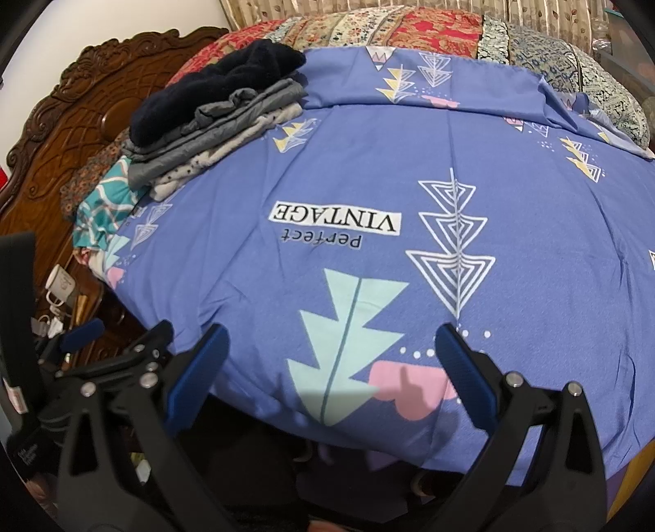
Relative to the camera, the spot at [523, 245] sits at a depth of 22.8 cm.
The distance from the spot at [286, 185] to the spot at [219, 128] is 29.1 cm.
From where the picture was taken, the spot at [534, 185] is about 27.0 cm away.
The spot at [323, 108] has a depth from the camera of 54.8 cm.
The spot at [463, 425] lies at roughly 15.3 cm from the camera.
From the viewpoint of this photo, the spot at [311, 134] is 47.0 cm away.
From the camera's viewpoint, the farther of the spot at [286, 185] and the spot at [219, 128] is the spot at [219, 128].
